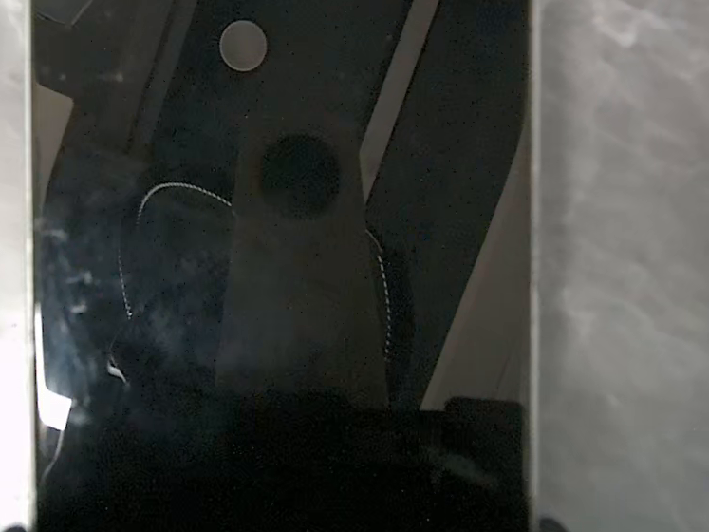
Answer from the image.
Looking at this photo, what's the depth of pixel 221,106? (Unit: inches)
3.4 in

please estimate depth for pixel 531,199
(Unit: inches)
3.5 in

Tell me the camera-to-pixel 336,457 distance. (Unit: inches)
3.6 in

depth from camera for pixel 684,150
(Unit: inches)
4.1 in

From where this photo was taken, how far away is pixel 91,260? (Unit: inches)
3.4 in

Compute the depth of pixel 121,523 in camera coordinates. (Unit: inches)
3.5 in

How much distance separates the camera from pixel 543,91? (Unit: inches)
4.1 in

